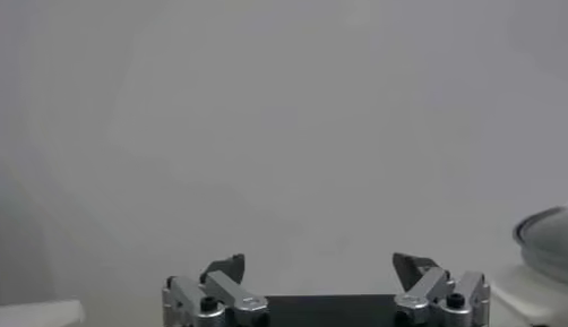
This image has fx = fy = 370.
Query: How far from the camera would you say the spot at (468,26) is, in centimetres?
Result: It's roughly 58.0 cm from the lens.
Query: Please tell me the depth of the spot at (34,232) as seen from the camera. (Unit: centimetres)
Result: 67.3 cm from the camera.
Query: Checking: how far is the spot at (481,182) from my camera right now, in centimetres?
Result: Approximately 57.6 cm.
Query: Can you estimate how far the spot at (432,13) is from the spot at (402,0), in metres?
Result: About 0.053 m apart.
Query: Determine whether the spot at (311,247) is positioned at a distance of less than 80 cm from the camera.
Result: yes
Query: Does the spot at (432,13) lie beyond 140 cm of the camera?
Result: no
